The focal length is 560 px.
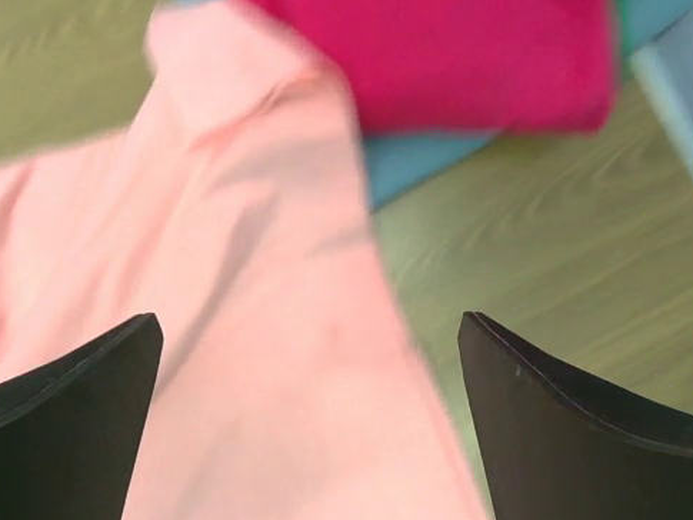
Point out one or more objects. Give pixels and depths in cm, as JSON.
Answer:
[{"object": "red shirt", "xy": [440, 7], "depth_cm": 26.8}, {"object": "grey-blue shirt", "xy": [426, 165], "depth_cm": 32.4}]

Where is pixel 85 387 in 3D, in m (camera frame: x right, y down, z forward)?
(-0.050, 0.024, 0.105)

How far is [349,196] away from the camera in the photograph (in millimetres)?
316

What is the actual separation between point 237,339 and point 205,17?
7.18 inches

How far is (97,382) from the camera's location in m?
0.110

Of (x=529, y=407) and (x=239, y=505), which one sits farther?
(x=239, y=505)

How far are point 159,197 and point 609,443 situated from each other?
31.5 centimetres

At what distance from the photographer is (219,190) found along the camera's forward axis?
0.345m

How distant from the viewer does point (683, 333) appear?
36.0cm

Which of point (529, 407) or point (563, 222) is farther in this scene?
point (563, 222)

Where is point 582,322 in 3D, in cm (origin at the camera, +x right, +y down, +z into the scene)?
(14.8, 3.9, 35.6)

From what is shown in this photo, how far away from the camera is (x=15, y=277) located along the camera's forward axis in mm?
335

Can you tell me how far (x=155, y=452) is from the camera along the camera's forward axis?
1.100ft

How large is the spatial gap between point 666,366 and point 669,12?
0.221 m

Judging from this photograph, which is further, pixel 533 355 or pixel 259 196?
pixel 259 196

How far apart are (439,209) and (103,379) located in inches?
10.62

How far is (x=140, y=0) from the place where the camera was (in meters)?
0.348

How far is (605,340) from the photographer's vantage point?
0.356 meters
